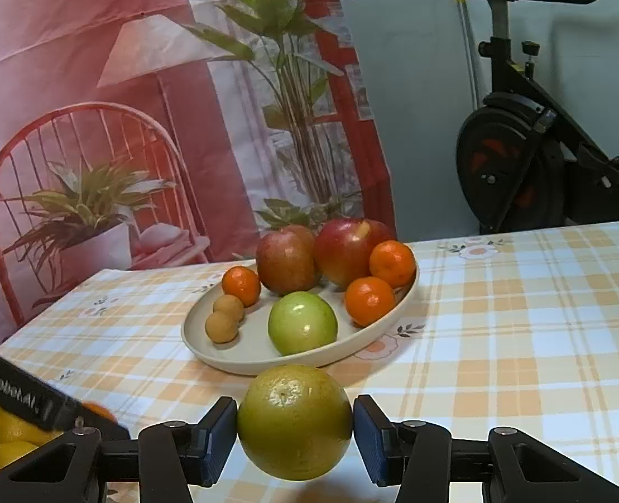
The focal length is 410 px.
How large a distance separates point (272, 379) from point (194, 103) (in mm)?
762

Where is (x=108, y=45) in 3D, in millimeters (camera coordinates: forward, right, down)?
(654, -368, -403)

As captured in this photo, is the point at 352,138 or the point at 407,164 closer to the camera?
the point at 352,138

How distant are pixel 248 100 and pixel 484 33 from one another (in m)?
1.107

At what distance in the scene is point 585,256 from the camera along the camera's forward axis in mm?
309

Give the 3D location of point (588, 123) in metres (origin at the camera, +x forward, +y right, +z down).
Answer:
(1.106, 0.914, -0.453)

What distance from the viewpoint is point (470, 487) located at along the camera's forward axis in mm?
147

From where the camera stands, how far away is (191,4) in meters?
0.724

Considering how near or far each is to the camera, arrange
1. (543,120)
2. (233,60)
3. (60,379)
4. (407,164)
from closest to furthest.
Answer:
1. (60,379)
2. (233,60)
3. (543,120)
4. (407,164)

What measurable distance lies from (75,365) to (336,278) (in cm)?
27.5

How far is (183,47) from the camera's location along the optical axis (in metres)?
0.738

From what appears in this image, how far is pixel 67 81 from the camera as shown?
0.625 meters

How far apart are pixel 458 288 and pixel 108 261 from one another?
2.108ft

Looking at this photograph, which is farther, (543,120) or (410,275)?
(543,120)

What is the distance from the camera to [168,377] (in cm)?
30.6

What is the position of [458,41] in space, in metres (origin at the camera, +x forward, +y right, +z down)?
(1.410, 0.578, -0.835)

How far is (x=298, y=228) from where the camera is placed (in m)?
0.378

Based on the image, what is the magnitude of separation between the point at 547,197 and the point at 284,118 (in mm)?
786

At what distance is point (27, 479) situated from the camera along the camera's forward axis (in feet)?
0.196

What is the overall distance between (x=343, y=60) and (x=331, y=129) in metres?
0.186

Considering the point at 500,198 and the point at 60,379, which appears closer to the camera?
the point at 60,379

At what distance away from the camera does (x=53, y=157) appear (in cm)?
63.8

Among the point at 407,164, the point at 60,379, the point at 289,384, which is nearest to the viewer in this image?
the point at 289,384
